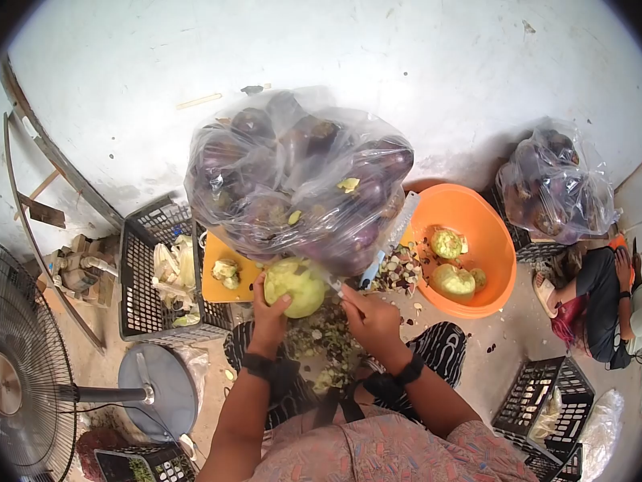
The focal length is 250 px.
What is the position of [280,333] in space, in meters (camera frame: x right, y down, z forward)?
(-0.071, 0.161, 0.406)

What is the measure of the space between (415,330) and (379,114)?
736mm

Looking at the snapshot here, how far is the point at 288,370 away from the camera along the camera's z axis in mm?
391

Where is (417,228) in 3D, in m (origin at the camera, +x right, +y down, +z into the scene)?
(0.394, -0.056, 0.962)

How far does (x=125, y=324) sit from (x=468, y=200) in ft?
4.35

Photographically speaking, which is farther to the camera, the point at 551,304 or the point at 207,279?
the point at 551,304

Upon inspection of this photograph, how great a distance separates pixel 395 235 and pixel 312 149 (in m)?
0.31

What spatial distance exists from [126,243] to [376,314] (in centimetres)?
85.7

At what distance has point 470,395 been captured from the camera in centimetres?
65.9

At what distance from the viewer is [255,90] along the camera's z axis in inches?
22.04

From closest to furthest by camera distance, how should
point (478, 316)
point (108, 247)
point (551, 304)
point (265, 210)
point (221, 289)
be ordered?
point (265, 210) → point (221, 289) → point (478, 316) → point (551, 304) → point (108, 247)

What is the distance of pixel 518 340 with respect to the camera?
0.74 meters

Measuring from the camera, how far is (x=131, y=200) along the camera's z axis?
0.81 meters

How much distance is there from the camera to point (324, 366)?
0.77 meters

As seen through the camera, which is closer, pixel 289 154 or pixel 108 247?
pixel 289 154

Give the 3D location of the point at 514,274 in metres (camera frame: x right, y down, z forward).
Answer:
(0.703, 0.112, 0.689)

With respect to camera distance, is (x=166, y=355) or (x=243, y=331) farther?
(x=166, y=355)

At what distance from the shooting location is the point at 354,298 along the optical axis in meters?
0.37

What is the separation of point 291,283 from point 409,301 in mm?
620

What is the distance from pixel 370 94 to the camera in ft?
1.97

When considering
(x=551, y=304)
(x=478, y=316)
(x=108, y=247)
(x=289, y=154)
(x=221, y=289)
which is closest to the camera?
(x=289, y=154)

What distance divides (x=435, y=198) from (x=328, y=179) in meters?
0.69

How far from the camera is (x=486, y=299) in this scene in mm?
748
